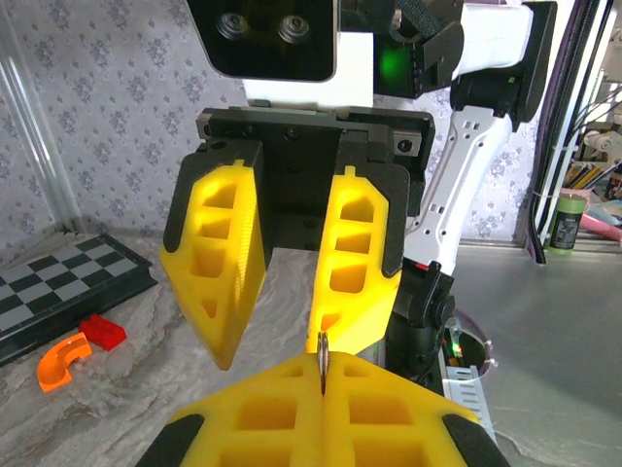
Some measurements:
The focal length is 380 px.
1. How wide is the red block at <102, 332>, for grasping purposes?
3.6 cm
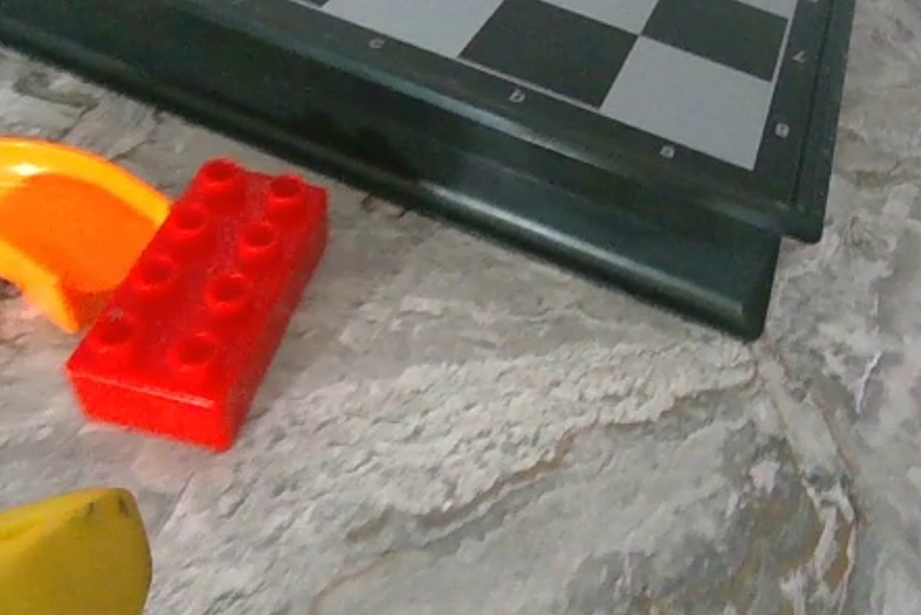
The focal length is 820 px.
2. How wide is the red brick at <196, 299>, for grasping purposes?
3.4 cm
